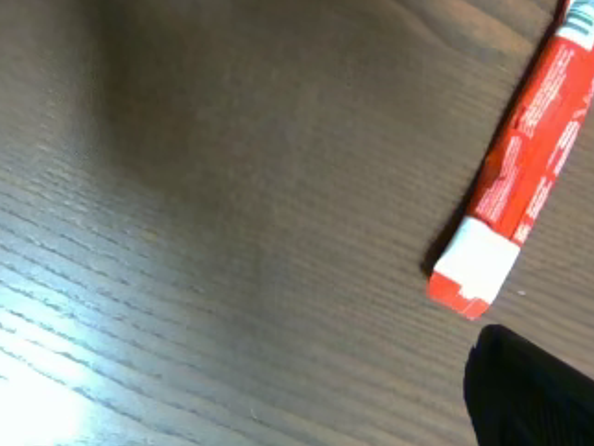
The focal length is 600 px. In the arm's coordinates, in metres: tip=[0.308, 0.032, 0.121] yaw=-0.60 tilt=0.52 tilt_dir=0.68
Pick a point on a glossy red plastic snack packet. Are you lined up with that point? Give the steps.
Glossy red plastic snack packet: pixel (537, 135)
Spot straight below the gripper: (158, 248)
Offset right in the picture ≈ 0.147 m
Offset up in the picture ≈ 0.045 m
Picture right, in the arm's axes = (cos(yaw), sin(yaw)) = (cos(-0.60), sin(-0.60)) = (0.825, -0.565)
Picture up, in the arm's axes = (-sin(yaw), cos(yaw)) = (0.565, 0.825)
Move = offset right * picture right + offset up * picture up = 0.147 * (0.825, -0.565) + 0.045 * (0.565, 0.825) = (0.147, -0.046) m
Target = tip + move = (0.308, 0.032) + (0.147, -0.046) = (0.455, -0.014) m
Distance to move = sqrt(0.147^2 + (-0.046)^2) = 0.154 m
Lined up (within 0.02 m)? 0.154 >= 0.02, so no
